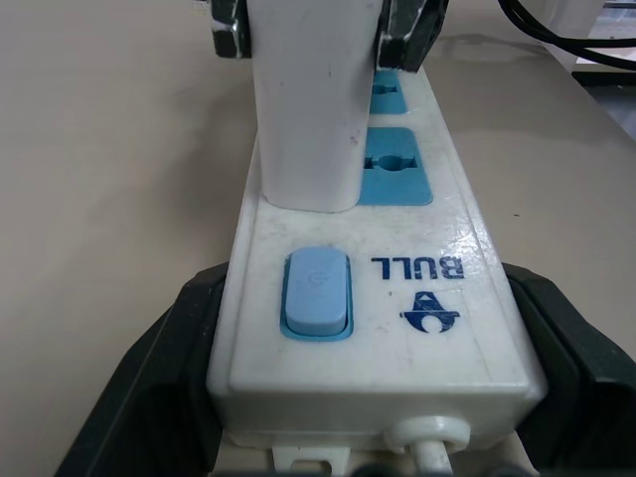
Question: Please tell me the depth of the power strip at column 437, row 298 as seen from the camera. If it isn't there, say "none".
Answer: 7.3cm

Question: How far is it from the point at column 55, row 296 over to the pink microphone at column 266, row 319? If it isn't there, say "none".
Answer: none

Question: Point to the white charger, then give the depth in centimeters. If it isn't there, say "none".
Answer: column 303, row 110, 7.2cm

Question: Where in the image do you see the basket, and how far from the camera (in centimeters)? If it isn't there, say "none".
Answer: none

